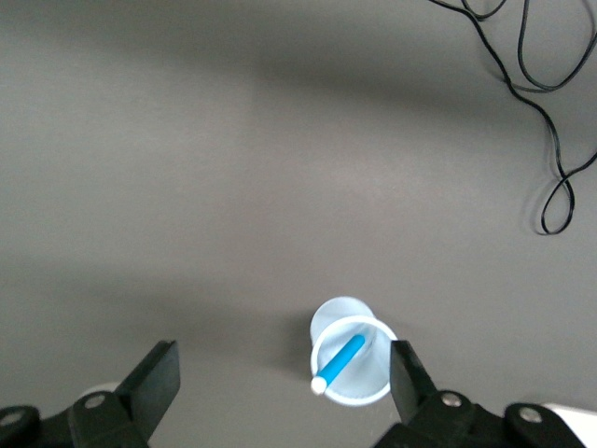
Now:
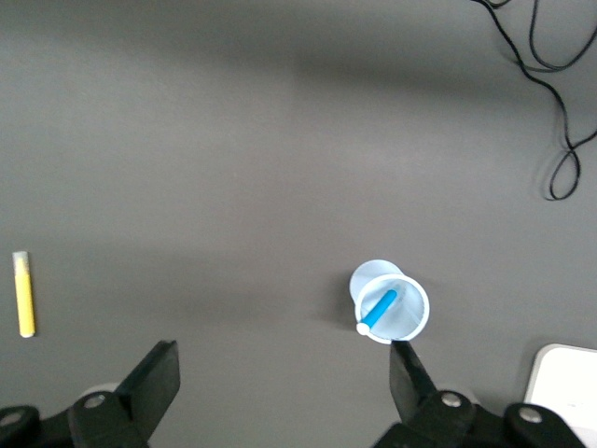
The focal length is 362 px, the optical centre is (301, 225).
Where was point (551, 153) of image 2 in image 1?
[542, 182]
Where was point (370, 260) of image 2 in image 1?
[336, 298]
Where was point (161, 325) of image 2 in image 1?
[79, 368]
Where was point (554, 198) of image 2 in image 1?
[546, 232]
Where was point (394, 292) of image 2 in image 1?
[361, 338]
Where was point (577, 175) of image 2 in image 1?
[571, 208]
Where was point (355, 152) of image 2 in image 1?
[322, 170]
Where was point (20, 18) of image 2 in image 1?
out of view
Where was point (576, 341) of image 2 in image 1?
[574, 401]
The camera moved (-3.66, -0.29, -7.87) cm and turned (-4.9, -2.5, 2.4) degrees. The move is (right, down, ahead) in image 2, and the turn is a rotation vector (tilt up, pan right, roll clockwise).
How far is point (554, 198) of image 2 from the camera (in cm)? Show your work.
Match in image 1: (546, 232)
Lens distortion: small
With the camera's turn undone = (546, 232) rotated by (4.9, 2.5, -2.4) degrees = (570, 190)
Shift in x = 570 - 554 = 16 px
Pixels from centre = 570 - 301 = 269 px
Depth = (focal length × move right - pixels from centre × move ahead) / shift = (362 × (-3.66) - 269 × (-7.87)) / 16 = (-1324.92 - (-2117.03)) / 16 = 792.11 / 16 = 49.5 cm
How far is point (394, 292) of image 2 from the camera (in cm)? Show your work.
Match in image 1: (361, 338)
Lens distortion: small
With the camera's turn undone = (361, 338) rotated by (4.9, 2.5, -2.4) degrees = (380, 303)
Shift in x = 380 - 394 = -14 px
Pixels from centre = 380 - 301 = 79 px
Depth = (focal length × move right - pixels from centre × move ahead) / shift = (362 × (-3.66) - 79 × (-7.87)) / (-14) = (-1324.92 - (-621.73)) / (-14) = -703.19 / (-14) = 50.2 cm
